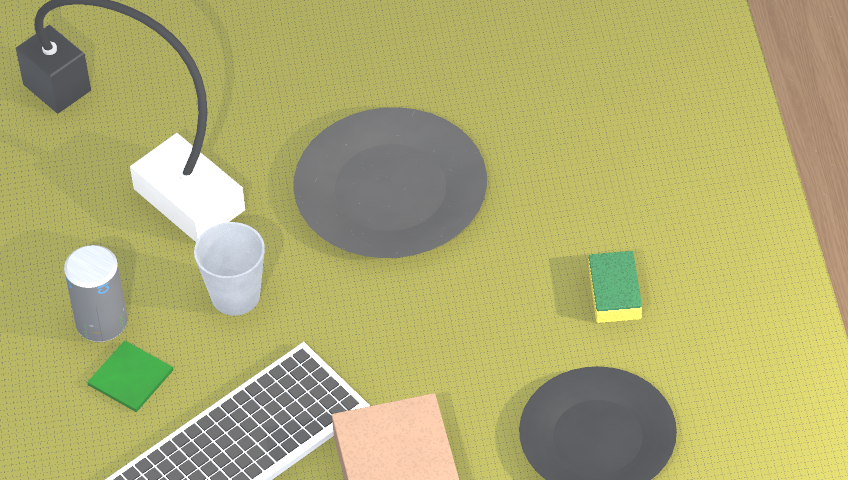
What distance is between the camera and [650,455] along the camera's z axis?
3816 millimetres

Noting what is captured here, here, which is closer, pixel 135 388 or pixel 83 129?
pixel 135 388

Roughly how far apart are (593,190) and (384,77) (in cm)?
34.0

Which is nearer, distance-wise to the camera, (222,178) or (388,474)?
(388,474)

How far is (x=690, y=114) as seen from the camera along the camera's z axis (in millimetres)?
4159

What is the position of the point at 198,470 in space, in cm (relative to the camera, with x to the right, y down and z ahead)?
(-27.4, 28.0, 381.8)

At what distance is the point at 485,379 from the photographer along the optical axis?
3.91 metres

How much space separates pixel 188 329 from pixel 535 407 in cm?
45.8

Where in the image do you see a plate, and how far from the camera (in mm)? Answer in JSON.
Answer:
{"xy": [597, 427], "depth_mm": 3852}

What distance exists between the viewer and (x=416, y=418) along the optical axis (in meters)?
3.81

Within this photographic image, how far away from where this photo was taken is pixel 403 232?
4.05 meters

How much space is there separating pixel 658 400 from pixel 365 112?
598mm

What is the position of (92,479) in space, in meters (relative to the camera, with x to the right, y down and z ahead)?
(-0.405, 0.292, 3.836)

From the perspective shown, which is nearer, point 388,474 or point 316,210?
point 388,474

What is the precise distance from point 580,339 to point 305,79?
567 mm

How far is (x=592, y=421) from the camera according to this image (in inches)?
151.88

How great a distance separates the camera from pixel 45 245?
406.2 cm

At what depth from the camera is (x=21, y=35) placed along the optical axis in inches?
168.79
